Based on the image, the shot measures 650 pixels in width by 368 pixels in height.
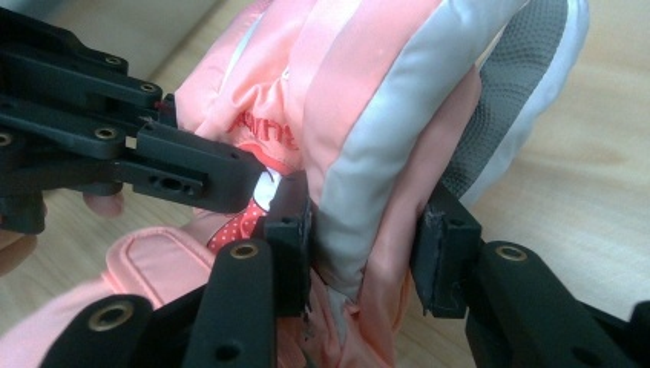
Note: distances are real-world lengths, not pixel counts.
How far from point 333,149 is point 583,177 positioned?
143 mm

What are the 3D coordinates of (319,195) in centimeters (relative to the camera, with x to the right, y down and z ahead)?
(-0.1, 0.3, 7.8)

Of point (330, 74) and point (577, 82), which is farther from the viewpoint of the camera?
point (577, 82)

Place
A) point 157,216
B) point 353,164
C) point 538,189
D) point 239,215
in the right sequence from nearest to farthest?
point 353,164 < point 239,215 < point 538,189 < point 157,216

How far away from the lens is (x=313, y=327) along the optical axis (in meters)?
0.080

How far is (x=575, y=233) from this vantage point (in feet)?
0.470

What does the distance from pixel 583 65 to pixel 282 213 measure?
192 mm

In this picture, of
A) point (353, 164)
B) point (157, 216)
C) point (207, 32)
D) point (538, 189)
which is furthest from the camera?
point (207, 32)

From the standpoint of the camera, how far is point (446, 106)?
0.072m

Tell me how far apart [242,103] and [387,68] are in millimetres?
42

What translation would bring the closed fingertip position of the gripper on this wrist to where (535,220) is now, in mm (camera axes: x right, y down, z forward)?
(87, 10, 37)

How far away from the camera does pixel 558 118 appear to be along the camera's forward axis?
0.166 m

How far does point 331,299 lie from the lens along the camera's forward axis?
3.34 inches

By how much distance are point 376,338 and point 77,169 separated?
8.2cm

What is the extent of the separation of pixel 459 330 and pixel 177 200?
12.2 centimetres

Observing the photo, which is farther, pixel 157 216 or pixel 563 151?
pixel 157 216

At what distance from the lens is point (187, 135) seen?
0.089 metres

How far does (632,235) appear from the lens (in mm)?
138

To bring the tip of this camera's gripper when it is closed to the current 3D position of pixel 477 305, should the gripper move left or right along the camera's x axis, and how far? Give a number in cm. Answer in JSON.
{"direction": "right", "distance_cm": 2.3}

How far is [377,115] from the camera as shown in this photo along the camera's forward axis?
64mm

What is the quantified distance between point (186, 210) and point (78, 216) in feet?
0.274

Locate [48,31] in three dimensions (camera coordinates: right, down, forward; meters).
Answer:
(-0.087, -0.048, 0.105)

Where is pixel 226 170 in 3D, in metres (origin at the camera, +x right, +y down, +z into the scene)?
(-0.026, -0.003, 0.089)

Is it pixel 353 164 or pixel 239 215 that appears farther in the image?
pixel 239 215

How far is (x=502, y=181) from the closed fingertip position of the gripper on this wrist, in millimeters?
91

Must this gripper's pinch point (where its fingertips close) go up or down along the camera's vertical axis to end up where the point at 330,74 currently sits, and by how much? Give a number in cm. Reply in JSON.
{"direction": "up", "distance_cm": 3.0}

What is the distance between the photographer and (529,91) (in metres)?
0.096
